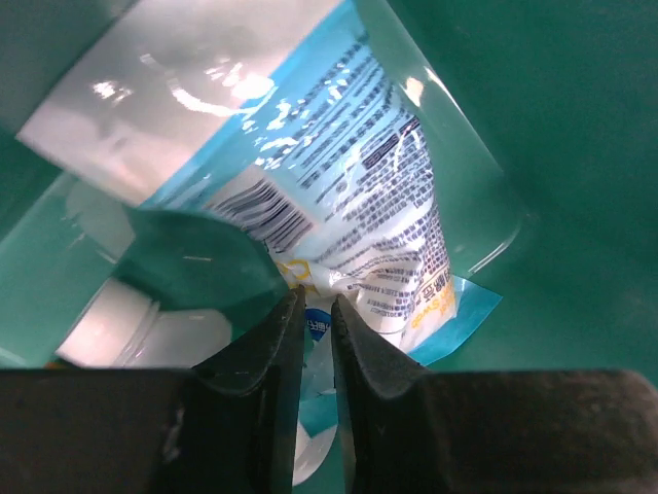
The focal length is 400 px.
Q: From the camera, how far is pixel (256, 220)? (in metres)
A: 0.123 metres
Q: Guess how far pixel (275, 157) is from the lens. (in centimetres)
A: 10.9 centimetres
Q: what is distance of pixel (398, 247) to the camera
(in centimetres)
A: 13.2 centimetres
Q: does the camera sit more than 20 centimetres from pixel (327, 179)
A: no
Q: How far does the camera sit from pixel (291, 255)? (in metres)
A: 0.133 metres
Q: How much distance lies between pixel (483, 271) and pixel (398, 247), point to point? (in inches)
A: 2.5 inches
